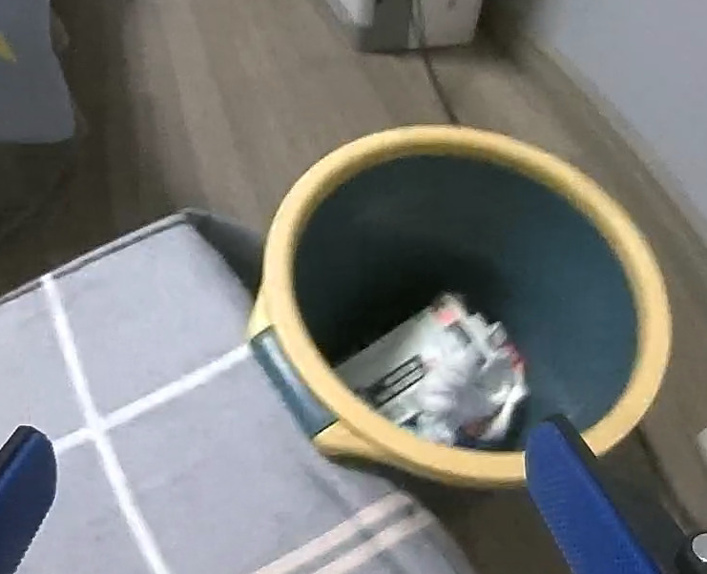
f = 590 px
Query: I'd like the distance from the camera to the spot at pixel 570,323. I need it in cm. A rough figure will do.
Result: 45 centimetres
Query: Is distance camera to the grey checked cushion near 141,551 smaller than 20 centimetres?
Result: nope
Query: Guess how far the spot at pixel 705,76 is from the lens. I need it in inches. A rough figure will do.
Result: 24 inches
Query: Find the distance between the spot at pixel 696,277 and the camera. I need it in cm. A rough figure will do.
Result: 68 centimetres
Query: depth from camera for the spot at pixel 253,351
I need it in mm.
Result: 322 millimetres
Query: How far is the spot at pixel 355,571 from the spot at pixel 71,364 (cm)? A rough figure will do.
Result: 20 centimetres
